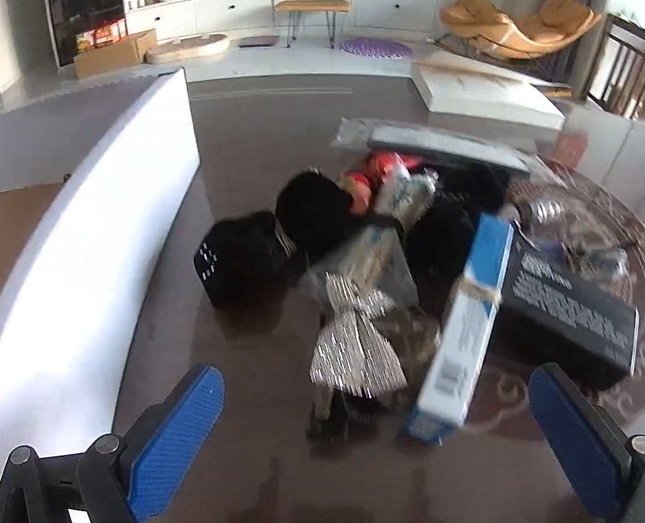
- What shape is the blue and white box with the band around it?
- It's a long, narrow rectangular box.
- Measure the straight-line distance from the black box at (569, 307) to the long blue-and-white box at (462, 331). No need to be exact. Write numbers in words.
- Three inches
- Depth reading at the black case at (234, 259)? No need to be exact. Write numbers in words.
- Eight inches
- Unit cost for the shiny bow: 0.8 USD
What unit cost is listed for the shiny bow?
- 0.8 USD
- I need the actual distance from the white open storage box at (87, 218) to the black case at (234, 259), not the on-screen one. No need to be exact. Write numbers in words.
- Four inches
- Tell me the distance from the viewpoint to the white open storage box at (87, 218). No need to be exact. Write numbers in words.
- Six inches
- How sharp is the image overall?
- It's fairly soft, with small print hard to read.
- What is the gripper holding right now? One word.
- Nothing
